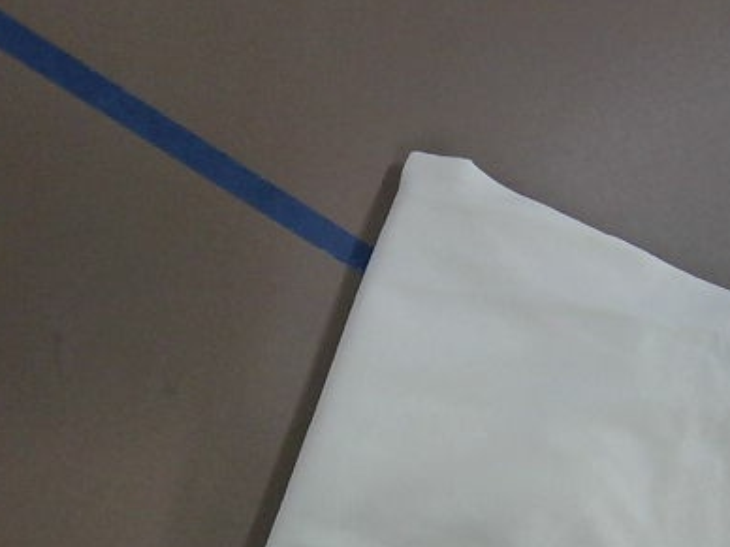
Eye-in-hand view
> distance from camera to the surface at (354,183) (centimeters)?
About 29.0 cm.
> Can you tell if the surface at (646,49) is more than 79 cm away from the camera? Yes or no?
No.
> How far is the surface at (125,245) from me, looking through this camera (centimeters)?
About 26.4 cm.
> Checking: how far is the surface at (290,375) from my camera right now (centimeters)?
About 26.8 cm.
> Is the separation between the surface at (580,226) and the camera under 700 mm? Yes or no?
Yes.
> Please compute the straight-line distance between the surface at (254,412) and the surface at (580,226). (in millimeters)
About 133 mm.
